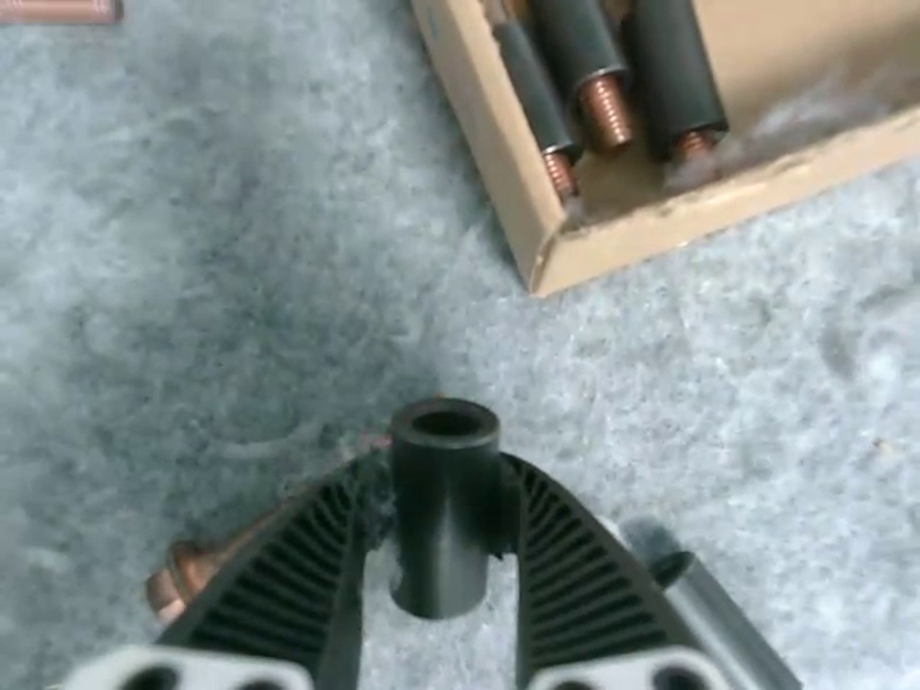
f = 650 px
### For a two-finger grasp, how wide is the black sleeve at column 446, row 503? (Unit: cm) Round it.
2 centimeters

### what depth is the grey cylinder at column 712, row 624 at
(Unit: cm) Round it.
13 centimeters

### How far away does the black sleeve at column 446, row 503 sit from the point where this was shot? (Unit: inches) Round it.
4 inches

